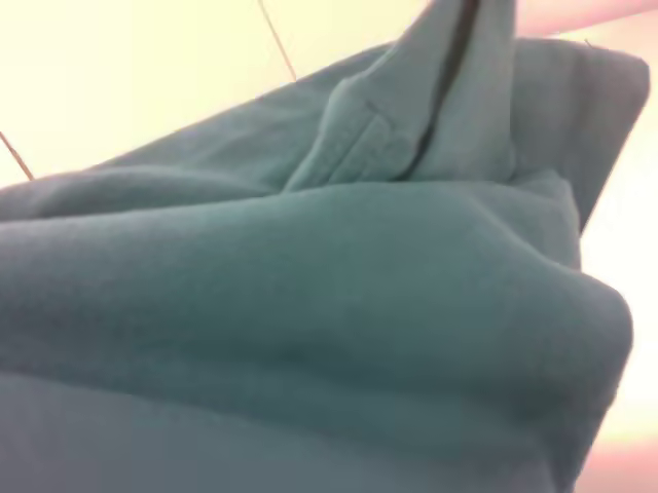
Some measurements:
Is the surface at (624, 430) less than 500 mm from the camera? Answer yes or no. yes
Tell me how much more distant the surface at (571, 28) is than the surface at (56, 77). 294 mm
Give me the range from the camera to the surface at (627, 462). 280 mm
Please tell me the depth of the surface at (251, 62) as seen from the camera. 842 mm
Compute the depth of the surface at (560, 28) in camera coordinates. 993 mm
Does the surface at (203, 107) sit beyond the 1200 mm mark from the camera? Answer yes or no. no
